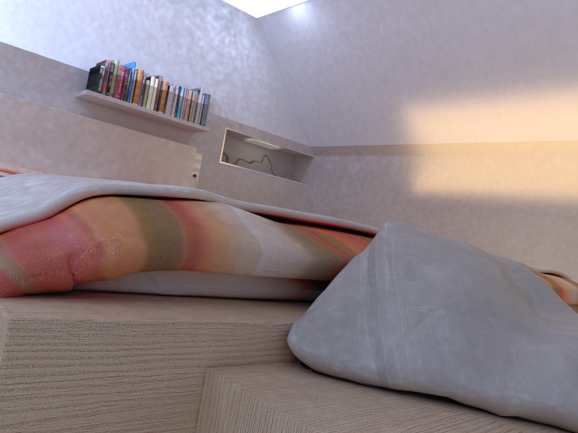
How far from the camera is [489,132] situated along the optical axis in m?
3.35

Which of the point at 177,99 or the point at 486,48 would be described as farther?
the point at 177,99

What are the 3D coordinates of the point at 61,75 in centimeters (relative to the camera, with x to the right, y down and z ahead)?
(-148, -92, 326)

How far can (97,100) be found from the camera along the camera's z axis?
10.8 ft

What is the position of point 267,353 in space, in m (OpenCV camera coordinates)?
(-0.03, 0.17, 0.63)

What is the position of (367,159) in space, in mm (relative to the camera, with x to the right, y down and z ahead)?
(672, -484, 4272)

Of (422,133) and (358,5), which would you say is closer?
(358,5)

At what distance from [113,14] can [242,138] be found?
4.89ft

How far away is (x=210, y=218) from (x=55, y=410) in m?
0.32

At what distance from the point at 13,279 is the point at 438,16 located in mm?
3156

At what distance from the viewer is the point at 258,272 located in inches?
28.4

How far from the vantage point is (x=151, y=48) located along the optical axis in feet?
11.9

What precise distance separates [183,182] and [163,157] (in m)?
0.24

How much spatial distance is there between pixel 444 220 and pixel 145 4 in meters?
2.65

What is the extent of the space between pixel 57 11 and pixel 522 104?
299 centimetres

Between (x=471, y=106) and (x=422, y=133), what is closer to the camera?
(x=471, y=106)

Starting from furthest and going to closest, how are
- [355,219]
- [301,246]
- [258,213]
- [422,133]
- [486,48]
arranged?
1. [355,219]
2. [422,133]
3. [486,48]
4. [258,213]
5. [301,246]

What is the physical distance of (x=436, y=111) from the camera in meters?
3.54

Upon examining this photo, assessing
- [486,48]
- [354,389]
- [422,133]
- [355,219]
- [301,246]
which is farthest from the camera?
[355,219]

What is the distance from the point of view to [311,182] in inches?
187

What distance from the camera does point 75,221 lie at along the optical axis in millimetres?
591

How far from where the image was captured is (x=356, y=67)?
149 inches

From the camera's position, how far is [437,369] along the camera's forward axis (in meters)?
0.58
